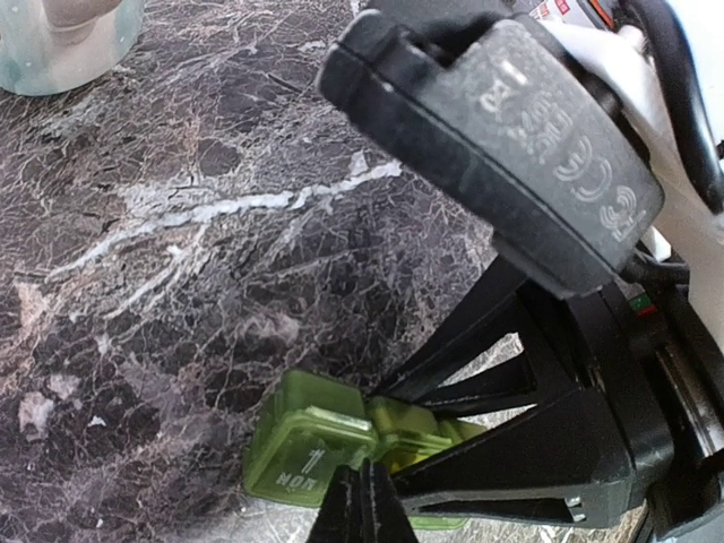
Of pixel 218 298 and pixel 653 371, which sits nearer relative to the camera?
pixel 653 371

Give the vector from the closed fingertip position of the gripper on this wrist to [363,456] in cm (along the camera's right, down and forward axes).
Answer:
(0.1, -0.2, 1.0)

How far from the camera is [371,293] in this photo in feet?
0.493

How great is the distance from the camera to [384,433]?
0.107 metres

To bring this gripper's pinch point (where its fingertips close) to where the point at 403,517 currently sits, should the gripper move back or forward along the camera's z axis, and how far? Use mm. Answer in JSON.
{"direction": "back", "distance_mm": 27}

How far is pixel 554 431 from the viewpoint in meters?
0.068

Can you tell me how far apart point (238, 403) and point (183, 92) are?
120 millimetres

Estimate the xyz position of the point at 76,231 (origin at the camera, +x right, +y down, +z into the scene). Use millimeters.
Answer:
(-93, -14, 108)

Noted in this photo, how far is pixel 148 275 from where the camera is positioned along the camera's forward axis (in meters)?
0.117

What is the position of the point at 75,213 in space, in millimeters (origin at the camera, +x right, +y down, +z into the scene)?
(-95, -20, 109)

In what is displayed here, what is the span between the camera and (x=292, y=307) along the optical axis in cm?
13.6

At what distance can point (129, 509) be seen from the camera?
9.5 cm

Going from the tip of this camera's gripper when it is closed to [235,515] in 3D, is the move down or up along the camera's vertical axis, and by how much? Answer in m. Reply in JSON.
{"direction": "down", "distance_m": 0.028}

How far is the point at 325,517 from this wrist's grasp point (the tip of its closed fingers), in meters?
0.028

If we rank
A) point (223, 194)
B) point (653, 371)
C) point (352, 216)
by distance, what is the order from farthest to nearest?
point (352, 216) → point (223, 194) → point (653, 371)

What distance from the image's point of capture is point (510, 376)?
5.00 inches

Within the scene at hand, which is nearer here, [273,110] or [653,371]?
[653,371]

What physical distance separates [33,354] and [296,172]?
0.117 meters

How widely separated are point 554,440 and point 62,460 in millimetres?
138

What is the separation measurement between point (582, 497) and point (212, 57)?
194 millimetres

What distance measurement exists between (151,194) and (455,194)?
0.378ft

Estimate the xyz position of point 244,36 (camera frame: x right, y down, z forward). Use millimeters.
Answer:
(-50, -109, 152)

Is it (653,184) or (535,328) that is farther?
(535,328)

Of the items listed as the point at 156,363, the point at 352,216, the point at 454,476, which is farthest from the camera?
the point at 352,216

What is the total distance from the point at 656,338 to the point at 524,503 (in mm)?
64

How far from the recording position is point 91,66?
10.9 cm

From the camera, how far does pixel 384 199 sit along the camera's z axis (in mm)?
163
